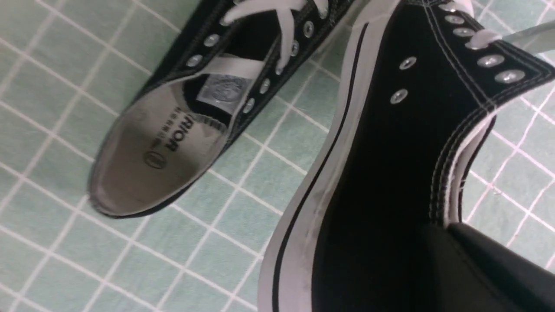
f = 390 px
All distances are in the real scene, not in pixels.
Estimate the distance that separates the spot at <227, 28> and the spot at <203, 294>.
I'd say 8.3 inches.
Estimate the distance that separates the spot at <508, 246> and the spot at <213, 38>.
I'd say 12.5 inches.
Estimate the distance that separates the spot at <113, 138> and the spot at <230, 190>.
I'd say 4.0 inches.
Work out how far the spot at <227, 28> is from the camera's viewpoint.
Looks like 9.6 inches.
